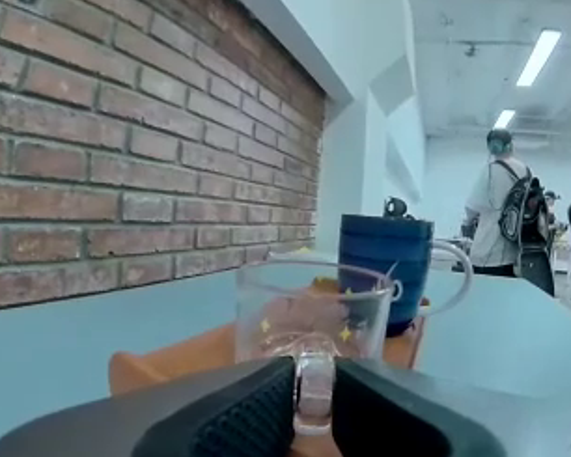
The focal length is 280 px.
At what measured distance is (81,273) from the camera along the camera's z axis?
0.390 metres

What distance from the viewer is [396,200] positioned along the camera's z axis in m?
2.532

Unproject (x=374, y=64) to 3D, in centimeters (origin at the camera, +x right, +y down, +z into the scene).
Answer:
(35.8, -68.2, 102.9)

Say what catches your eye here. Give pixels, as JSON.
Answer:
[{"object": "glass cup", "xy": [306, 306]}]

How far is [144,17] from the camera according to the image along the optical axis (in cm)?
41.5

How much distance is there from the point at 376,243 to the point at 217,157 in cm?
53.1

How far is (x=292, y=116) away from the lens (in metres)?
0.914

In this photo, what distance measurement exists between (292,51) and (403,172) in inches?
91.18

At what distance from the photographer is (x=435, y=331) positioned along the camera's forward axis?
0.373m

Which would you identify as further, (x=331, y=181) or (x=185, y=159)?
(x=331, y=181)

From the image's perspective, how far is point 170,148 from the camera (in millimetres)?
521

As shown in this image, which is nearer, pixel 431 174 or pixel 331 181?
pixel 331 181

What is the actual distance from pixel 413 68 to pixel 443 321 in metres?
1.185

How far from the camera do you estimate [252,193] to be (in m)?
0.768

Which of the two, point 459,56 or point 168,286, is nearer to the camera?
point 168,286

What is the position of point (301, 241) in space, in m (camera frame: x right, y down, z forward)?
(0.059, 0.049, 1.053)

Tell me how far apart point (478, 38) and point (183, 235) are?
3.480 metres

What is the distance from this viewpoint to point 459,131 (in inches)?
156.15
